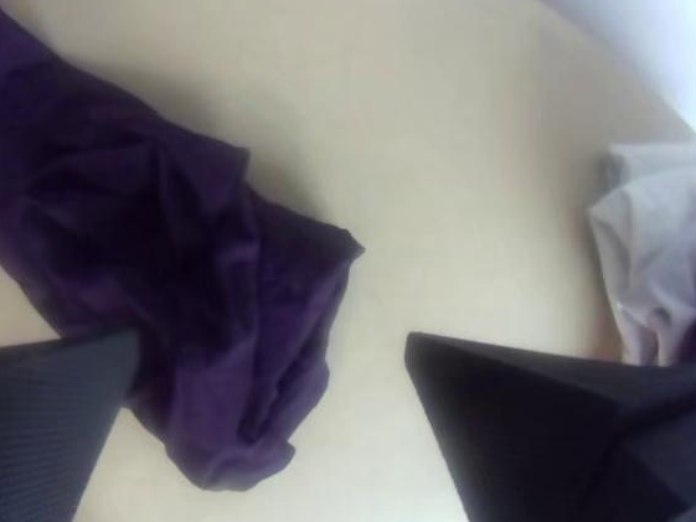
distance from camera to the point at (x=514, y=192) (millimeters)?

279 millimeters.

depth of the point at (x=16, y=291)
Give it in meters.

0.242 meters, roughly.

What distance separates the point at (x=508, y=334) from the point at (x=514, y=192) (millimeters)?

Around 95 millimeters, point to point.

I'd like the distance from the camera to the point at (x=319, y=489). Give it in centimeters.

Somewhere near 24.9 centimeters.

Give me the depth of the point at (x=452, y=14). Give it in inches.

The camera is 11.5 inches from the point at (x=452, y=14).

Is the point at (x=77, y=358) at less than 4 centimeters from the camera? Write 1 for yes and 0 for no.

0

